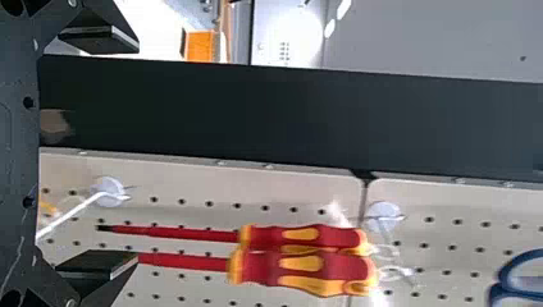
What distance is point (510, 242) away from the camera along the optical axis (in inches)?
11.35

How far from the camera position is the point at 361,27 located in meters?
1.893

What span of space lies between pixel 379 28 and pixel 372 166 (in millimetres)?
1910

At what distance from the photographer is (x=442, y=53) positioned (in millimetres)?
1881

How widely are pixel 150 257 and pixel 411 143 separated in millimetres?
274

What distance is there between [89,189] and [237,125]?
170 mm

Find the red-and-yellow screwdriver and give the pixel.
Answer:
(301, 271)

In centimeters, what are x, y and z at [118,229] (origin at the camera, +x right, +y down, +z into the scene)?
(-13.2, 6.6, 23.6)

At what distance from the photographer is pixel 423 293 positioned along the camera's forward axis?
301 millimetres

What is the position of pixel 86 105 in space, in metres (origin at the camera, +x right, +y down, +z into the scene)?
(-0.211, -0.054, 0.312)

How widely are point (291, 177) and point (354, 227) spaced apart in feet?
0.279

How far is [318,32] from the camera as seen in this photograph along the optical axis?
1.913 meters

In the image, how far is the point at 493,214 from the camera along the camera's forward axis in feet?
0.931

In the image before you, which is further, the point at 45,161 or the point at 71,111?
the point at 71,111

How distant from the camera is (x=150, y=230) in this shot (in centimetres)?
23.5

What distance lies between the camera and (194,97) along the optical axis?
1.000ft

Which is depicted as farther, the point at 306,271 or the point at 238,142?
the point at 238,142

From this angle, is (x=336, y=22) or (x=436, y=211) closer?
(x=436, y=211)
